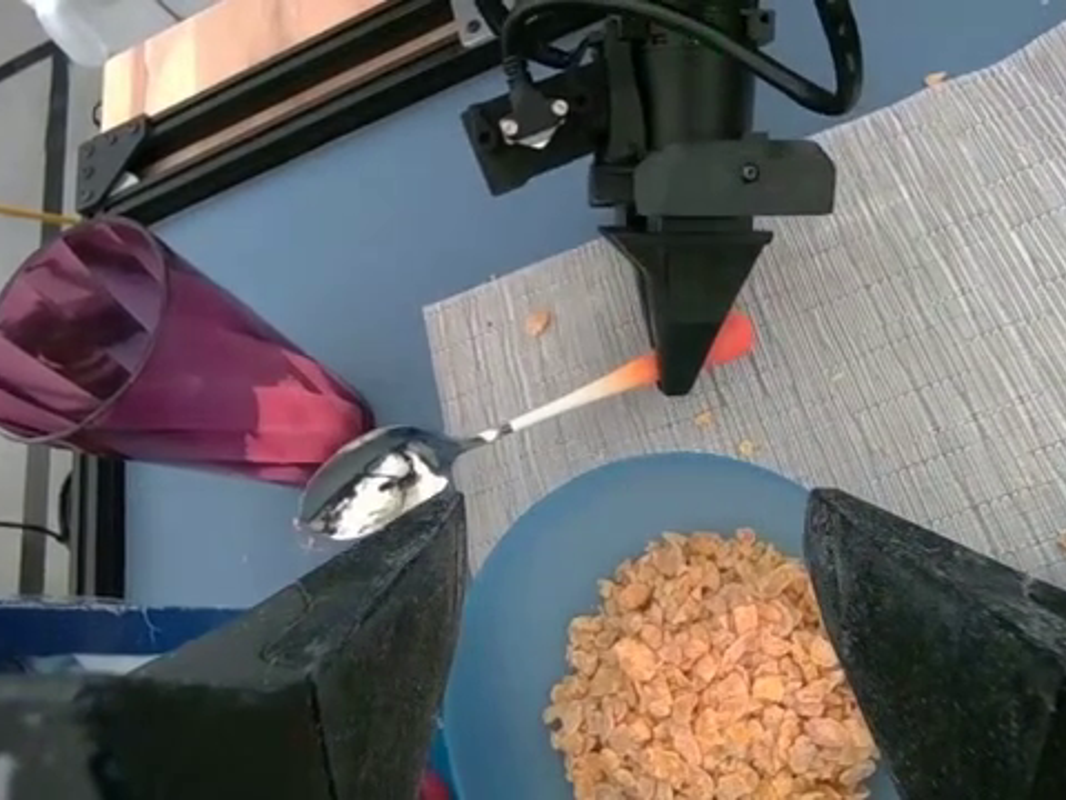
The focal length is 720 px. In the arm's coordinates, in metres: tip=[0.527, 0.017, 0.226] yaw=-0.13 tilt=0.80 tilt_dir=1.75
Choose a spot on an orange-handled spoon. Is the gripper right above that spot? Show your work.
Orange-handled spoon: at (507, 423)
Going straight down, the gripper lands at: (754, 638)
Offset right in the image ≈ -0.119 m
Offset up in the image ≈ 0.115 m
Image right, in the arm's axes = (cos(yaw), sin(yaw)) = (cos(-0.13), sin(-0.13)) = (0.992, -0.130)
Image up, in the arm's axes = (-sin(yaw), cos(yaw)) = (0.130, 0.992)
Move = offset right × image right + offset up × image up = -0.119 × (0.992, -0.130) + 0.115 × (0.130, 0.992) = (-0.103, 0.130) m
New position = tip + move = (0.527, 0.017) + (-0.103, 0.130) = (0.424, 0.147) m
Distance to move = √((-0.103)² + 0.130²) = 0.166 m
Lined up (within 0.02 m)? 0.166 ≥ 0.02, so no
